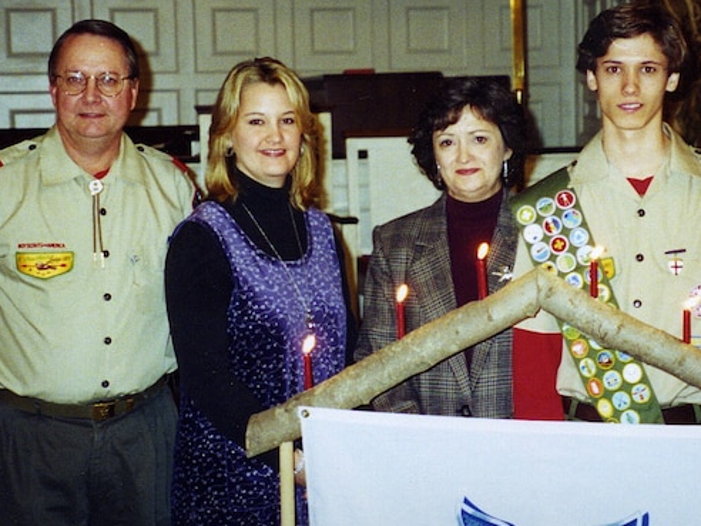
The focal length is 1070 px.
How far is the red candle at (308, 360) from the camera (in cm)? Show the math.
Endpoints: (310, 330), (305, 390)
Real size ≈ 10.4 cm
Size in the image = √((310 - 305)² + (390 - 330)²) = 60 px
Distance from the camera = focal length · real size / size in the image = 1070 · 10.4 / 60 = 185.5 cm
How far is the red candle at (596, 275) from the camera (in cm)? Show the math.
Endpoints: (595, 247), (596, 299)
Real size ≈ 9.6 cm
Size in the image = √((596 - 595)² + (299 - 247)²) = 52 px
Distance from the camera = focal length · real size / size in the image = 1070 · 9.6 / 52 = 197.5 cm
